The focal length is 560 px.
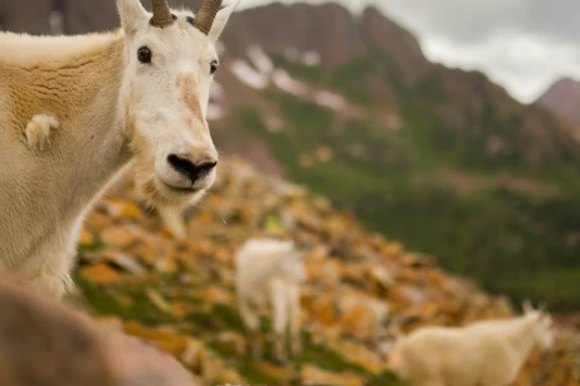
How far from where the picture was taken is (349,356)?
58.1 ft

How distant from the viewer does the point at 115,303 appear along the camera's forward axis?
49.3 feet

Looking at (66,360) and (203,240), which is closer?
(66,360)

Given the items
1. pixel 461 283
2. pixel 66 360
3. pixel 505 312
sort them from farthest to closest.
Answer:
1. pixel 461 283
2. pixel 505 312
3. pixel 66 360

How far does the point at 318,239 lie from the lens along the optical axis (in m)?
28.9

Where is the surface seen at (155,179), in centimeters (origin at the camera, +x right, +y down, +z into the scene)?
(-131, -15, 563)

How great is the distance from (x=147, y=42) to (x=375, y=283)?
66.0 ft

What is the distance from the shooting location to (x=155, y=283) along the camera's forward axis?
17.6 meters

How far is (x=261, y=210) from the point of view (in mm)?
28448

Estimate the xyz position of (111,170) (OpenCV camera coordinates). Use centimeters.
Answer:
(-198, -26, 642)

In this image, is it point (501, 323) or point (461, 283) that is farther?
point (461, 283)

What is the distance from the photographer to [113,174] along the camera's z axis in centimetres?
652

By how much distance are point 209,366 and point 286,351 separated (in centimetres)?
442

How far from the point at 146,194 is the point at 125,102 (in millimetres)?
1031

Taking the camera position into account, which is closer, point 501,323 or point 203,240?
point 501,323

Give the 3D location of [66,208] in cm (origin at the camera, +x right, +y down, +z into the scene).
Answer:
(-237, 15, 619)

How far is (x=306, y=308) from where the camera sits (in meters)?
19.9

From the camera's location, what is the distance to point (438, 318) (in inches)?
911

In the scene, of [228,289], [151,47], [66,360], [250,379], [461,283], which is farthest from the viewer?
[461,283]

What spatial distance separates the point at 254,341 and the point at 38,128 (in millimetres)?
11343

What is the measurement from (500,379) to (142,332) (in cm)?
860

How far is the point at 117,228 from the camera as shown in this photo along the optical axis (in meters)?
19.8

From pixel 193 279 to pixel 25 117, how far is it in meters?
13.6
